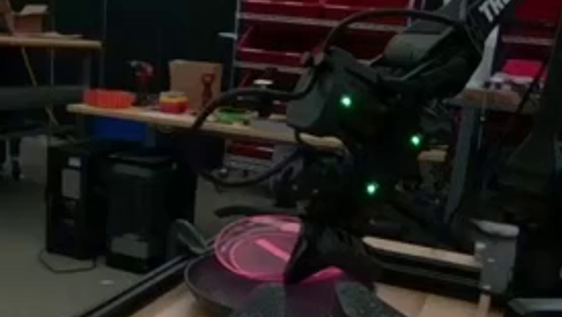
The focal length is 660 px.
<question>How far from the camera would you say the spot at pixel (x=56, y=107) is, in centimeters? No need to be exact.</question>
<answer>approx. 432 cm</answer>
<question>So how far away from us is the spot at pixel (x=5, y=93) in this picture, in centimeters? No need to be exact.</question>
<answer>approx. 384 cm</answer>
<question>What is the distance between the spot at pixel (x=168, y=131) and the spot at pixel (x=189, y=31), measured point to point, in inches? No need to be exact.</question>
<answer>approx. 64 in</answer>
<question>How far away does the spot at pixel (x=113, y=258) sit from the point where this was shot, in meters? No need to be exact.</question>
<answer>approx. 3.34 m</answer>
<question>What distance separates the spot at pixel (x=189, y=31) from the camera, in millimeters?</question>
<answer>approx. 4946 mm</answer>
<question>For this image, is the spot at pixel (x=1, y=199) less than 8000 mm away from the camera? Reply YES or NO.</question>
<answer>YES</answer>
